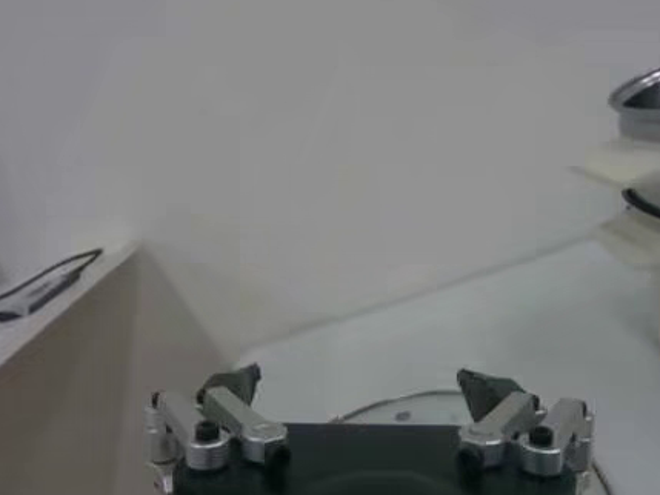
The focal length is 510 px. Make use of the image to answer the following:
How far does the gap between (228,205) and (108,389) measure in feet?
1.146

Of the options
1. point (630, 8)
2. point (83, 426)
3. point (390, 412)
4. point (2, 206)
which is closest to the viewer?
point (390, 412)

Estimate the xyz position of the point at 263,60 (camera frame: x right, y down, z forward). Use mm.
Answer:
(-79, -224, 611)

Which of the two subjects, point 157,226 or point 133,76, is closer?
point 133,76

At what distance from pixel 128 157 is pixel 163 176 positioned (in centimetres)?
5.0

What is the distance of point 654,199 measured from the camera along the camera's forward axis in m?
0.347

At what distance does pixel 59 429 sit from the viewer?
2.590ft

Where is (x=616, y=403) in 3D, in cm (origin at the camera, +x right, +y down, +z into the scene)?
(23.0, 12.5, 39.7)

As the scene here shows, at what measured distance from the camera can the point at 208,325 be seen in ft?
2.380

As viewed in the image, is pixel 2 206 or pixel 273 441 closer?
pixel 273 441

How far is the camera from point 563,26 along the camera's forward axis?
58.4 centimetres

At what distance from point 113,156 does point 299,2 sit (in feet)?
0.990

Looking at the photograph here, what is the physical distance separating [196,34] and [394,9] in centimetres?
23.6

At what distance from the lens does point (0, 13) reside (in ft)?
1.989

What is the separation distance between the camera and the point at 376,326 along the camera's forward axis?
2.141 ft

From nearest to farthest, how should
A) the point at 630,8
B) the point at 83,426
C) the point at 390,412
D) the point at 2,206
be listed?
1. the point at 390,412
2. the point at 630,8
3. the point at 2,206
4. the point at 83,426

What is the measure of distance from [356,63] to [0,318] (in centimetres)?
46.4

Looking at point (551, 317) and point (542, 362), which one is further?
point (551, 317)

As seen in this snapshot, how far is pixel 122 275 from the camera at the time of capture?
0.706 meters

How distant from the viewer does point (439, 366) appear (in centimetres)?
52.7

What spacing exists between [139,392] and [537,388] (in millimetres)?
579

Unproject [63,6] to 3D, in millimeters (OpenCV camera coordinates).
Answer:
(-313, -283, 601)

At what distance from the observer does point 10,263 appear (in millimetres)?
706
